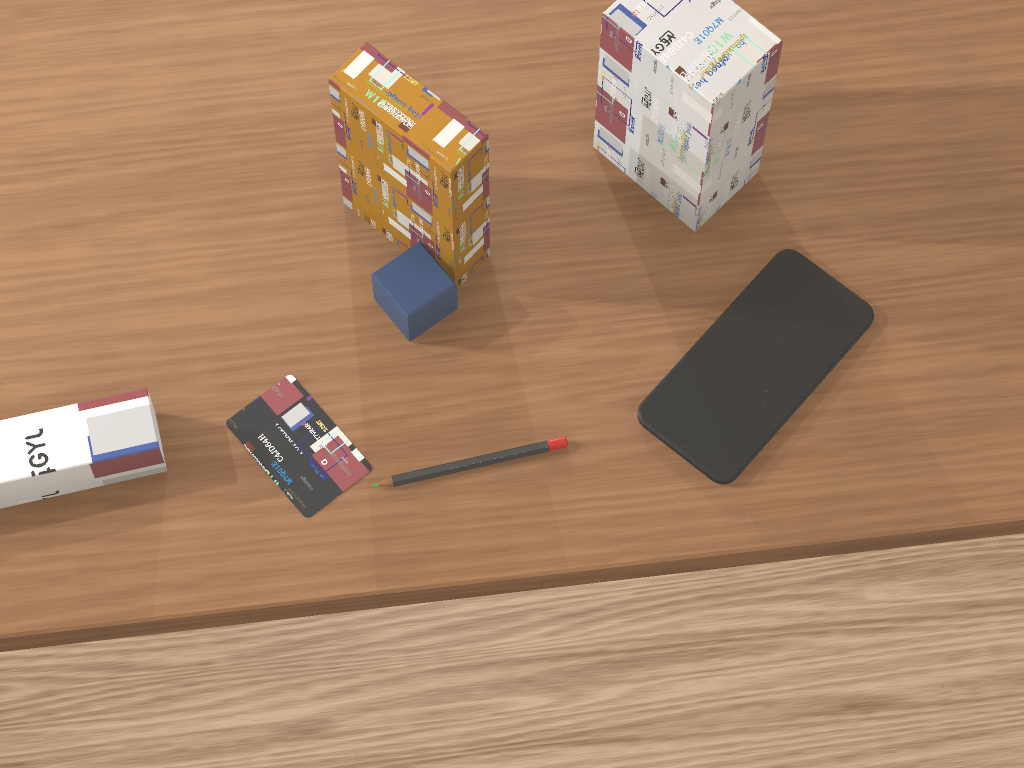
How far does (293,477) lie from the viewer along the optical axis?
160.3 centimetres

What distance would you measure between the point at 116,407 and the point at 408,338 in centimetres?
19.4

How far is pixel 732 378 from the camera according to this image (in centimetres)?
162.3

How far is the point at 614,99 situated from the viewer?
1.620 m

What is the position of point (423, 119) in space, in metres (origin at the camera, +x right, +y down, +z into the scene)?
(-0.053, -0.159, 1.520)

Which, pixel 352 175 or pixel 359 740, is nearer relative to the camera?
pixel 352 175

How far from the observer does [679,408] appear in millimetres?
1614

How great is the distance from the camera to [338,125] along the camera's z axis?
1.578 metres

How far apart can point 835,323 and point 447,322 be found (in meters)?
0.252

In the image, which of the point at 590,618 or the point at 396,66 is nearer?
the point at 396,66

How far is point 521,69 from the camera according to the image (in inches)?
67.84

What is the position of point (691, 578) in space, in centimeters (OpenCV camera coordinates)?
(17.1, 18.5, 240.5)

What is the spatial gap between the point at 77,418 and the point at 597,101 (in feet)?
1.282

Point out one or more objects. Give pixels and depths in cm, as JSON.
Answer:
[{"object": "card", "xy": [298, 446], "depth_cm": 161.1}, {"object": "phone", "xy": [755, 366], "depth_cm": 162.6}]

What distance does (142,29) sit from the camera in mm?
1735

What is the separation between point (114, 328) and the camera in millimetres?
1645

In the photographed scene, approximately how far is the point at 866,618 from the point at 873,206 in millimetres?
790
